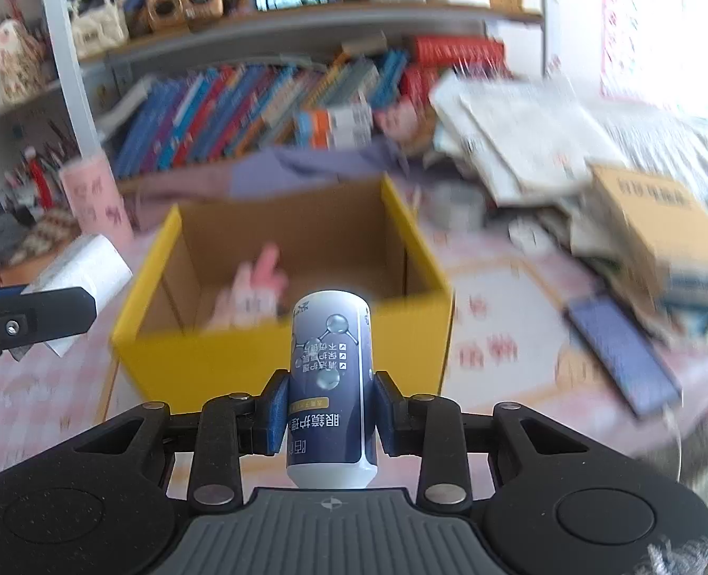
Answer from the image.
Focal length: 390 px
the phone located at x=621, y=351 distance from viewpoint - 33.3 cm.
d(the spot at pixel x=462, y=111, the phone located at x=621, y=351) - 44.5 cm.
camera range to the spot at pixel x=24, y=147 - 76.6 cm.
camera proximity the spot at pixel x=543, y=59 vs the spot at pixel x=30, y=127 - The spot at pixel x=543, y=59.
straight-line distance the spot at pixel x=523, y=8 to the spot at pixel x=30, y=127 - 125.9 cm.
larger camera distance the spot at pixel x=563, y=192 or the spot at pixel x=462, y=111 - The spot at pixel x=462, y=111.
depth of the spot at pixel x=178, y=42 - 61.0 cm.
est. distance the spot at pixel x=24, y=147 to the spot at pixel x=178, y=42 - 60.8 cm.
